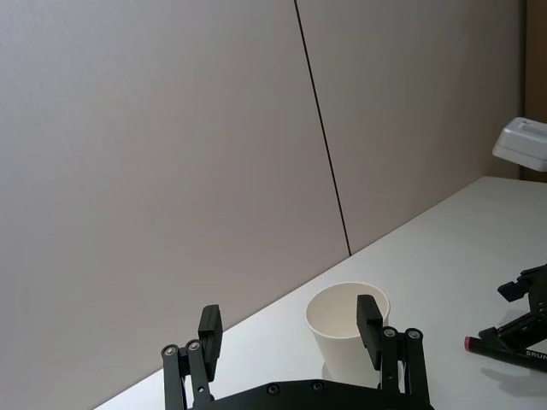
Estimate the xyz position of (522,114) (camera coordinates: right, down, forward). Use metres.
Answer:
(0.611, -0.212, 0.823)

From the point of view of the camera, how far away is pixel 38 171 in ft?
1.25

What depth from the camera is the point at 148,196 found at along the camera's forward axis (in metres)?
0.45

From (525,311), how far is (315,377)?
0.28 m

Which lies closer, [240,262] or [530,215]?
[240,262]

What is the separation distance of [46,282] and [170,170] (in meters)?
0.20

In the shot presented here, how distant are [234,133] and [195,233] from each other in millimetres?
156

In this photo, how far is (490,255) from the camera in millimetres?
540

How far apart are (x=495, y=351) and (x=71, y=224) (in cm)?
51.3

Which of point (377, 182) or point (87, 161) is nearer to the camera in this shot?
point (87, 161)

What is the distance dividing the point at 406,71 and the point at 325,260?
381mm

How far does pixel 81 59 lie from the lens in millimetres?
382

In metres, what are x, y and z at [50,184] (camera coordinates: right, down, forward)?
(-0.261, -0.018, 0.389)

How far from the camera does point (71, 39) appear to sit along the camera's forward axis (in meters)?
0.37

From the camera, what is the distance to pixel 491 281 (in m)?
0.49

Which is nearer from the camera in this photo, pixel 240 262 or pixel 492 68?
pixel 240 262

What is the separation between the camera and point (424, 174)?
27.81 inches

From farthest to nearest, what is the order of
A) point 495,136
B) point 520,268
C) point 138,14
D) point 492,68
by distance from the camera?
point 495,136, point 492,68, point 520,268, point 138,14

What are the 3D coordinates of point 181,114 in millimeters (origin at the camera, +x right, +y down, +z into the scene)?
(-124, -113, 448)

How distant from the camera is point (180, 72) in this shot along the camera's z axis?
1.436 ft

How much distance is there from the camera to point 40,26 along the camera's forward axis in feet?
1.18

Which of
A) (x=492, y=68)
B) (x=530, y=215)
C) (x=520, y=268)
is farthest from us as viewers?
(x=492, y=68)

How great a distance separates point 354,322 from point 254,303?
20.9 cm
